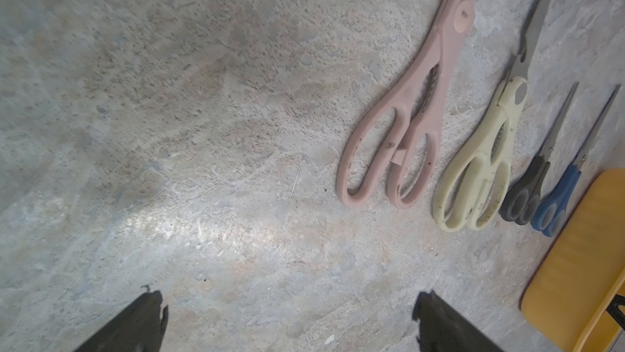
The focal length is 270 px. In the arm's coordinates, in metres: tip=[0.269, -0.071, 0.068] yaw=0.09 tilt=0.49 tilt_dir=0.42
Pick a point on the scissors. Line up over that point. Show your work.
Scissors: pixel (437, 56)
Going straight down, the gripper lands at: (242, 218)
Gap right in the picture: about 0.120 m
Gap up in the picture: about 0.075 m
Picture right, in the arm's axes = (cos(yaw), sin(yaw)) = (cos(0.09), sin(0.09)) = (0.996, 0.090)
Picture up, in the arm's axes = (-sin(yaw), cos(yaw)) = (-0.090, 0.996)
Move = gap right * picture right + gap up * picture up = 0.120 * (0.996, 0.090) + 0.075 * (-0.090, 0.996) = (0.113, 0.086) m
Goal = tip + move = (0.269, -0.071) + (0.113, 0.086) = (0.382, 0.015) m
Length of the move = sqrt(0.113^2 + 0.086^2) = 0.142 m
Lined up before the move (within 0.02 m)? 0.142 >= 0.02, so no
